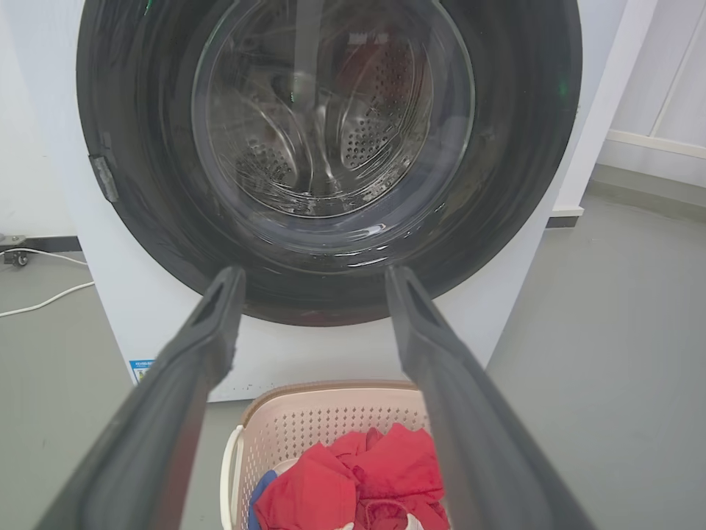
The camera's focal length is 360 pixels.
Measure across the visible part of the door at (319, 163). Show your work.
Real span ≈ 48.8 cm
Edge pixels: (92, 163), (559, 163)
Apparent span = 559 − 92 = 467 px
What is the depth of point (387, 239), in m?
0.468
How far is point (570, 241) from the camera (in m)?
1.165
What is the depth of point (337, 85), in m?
0.414
